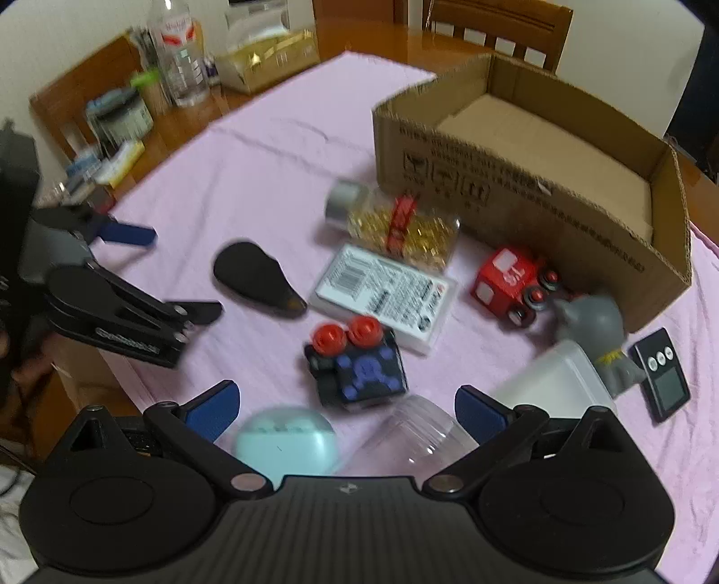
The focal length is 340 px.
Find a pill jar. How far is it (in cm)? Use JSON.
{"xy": [396, 224], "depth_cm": 20.5}
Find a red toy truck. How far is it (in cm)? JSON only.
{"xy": [512, 282], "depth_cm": 19.2}
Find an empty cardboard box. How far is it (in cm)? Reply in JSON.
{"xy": [539, 179], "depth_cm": 16.4}
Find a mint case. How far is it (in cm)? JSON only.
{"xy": [282, 444], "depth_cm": 16.3}
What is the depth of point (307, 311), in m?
0.222
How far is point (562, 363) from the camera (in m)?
0.154
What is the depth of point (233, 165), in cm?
30.4
